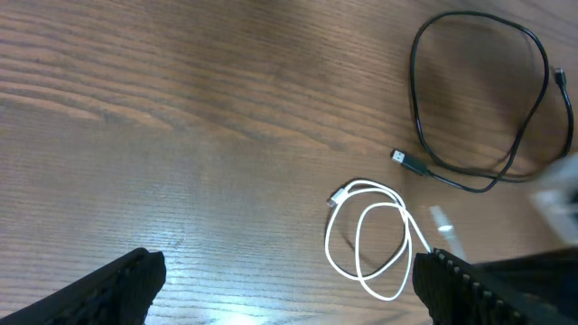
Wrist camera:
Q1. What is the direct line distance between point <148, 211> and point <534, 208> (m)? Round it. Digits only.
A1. 0.49

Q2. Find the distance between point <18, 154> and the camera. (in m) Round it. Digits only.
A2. 0.25

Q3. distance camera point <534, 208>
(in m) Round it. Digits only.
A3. 0.40

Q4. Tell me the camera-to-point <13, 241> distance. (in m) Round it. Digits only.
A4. 0.25

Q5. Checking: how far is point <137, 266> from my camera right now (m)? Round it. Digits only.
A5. 0.09

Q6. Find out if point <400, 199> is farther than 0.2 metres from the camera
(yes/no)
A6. yes

